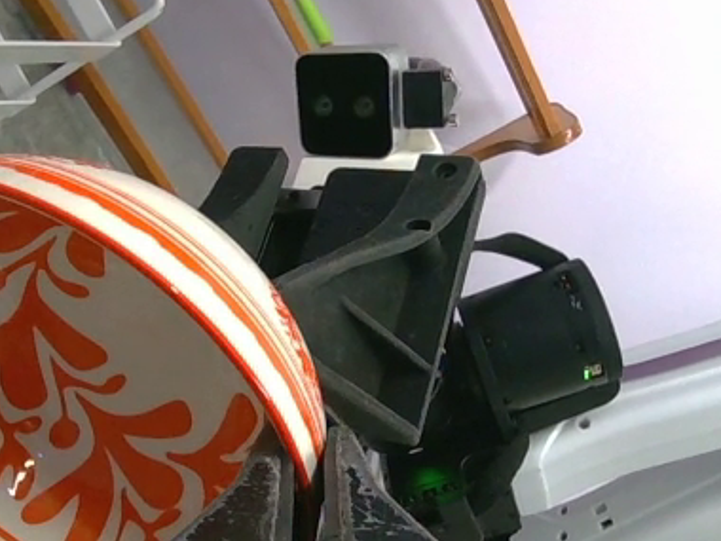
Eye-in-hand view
> Depth to the bowl @ column 35, row 350, please.
a. 168 mm b. 95 mm
a.
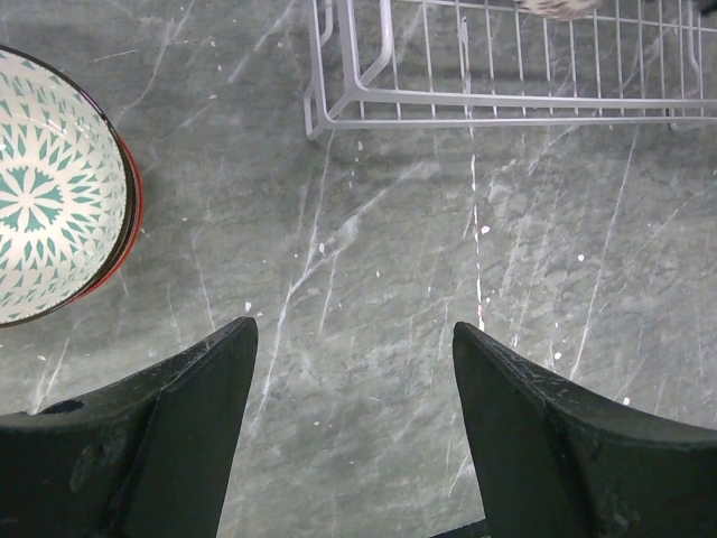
> Depth to the surface at column 202, row 367, please.
a. 67 mm b. 103 mm
b.
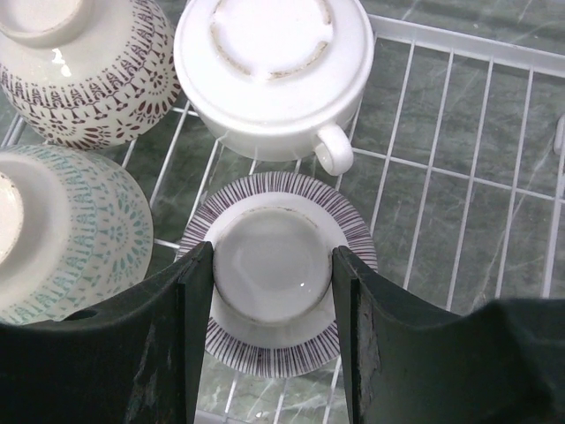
> Depth to the striped bowl @ column 273, row 352, please.
a. 150 mm b. 84 mm
a.
